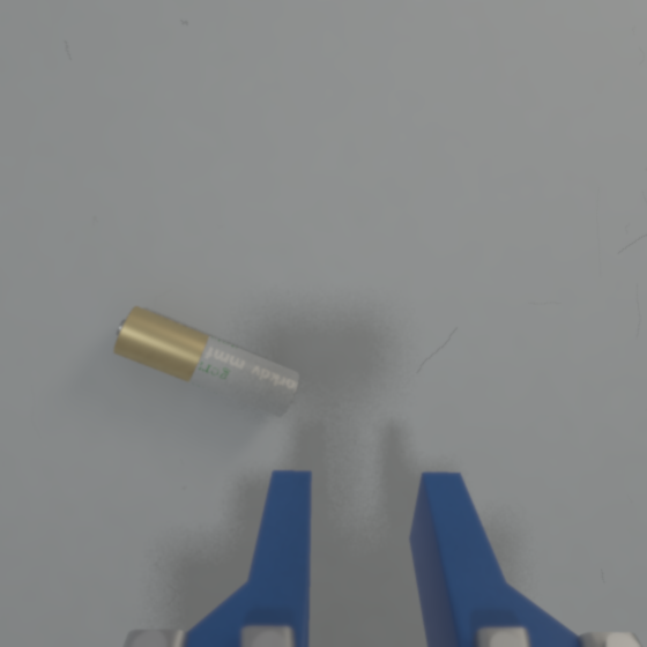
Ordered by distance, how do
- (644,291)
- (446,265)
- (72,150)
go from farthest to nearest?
1. (644,291)
2. (446,265)
3. (72,150)

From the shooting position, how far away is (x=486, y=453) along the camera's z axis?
0.172m

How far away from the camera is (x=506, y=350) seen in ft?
0.570

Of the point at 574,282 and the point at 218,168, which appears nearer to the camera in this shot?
the point at 218,168

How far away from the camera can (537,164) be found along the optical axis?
17.7 cm

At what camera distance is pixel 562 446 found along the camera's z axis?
18.0 centimetres

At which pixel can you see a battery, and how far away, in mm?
[205,362], 135 mm

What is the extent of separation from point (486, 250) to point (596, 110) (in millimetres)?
70

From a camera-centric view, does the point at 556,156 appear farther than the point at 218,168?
Yes

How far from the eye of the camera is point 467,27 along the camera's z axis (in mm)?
170

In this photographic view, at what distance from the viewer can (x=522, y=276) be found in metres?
0.175

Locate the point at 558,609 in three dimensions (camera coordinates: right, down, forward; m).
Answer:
(0.085, 0.103, 0.179)

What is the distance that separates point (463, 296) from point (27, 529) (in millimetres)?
149

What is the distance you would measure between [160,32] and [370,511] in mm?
160

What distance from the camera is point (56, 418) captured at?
0.139 m

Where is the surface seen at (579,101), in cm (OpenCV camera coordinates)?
(9.3, -8.1, 18.1)

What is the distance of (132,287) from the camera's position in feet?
0.470

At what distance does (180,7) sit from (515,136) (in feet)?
0.383
